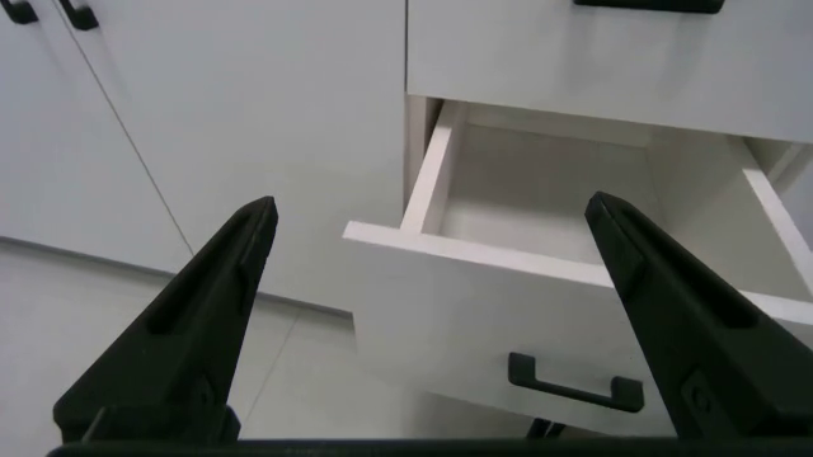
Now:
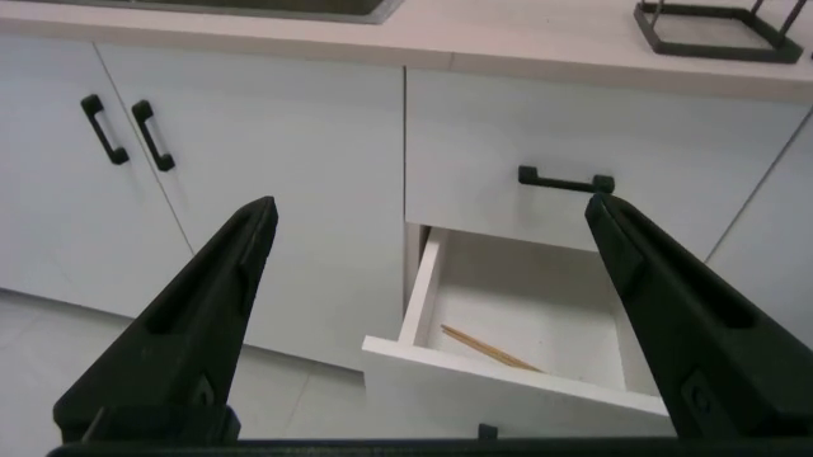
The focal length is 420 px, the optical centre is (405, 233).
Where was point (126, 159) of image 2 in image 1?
[34, 18]
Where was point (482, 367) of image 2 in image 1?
[521, 258]
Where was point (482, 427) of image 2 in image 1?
[513, 358]
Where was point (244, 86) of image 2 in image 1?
out of view
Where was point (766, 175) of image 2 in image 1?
out of view
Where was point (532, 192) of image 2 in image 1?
[589, 28]
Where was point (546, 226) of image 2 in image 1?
[603, 87]
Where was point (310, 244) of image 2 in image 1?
[283, 136]
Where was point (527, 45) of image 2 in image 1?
out of view
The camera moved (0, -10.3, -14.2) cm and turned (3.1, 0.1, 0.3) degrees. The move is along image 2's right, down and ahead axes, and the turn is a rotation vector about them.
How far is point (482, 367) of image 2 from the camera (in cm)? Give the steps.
Match in image 1: (521, 258)
Lens distortion: small
With the camera's turn undone = (521, 258) rotated by (-3.1, -0.1, -0.3) degrees = (521, 280)
Parallax in y = 280 - 367 = -87 px
Pixels from centre = 280 - 233 = 47 px
Depth = (focal length × move down - pixels from centre × move ahead) / parallax = (420 × (-10.3) - 47 × (-14.2)) / (-87) = (-4326 - (-667.4)) / (-87) = -3658.6 / (-87) = 42.1 cm
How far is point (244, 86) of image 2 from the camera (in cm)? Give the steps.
Match in image 1: out of view, so can't triangulate
Depth ≈ 49.2 cm
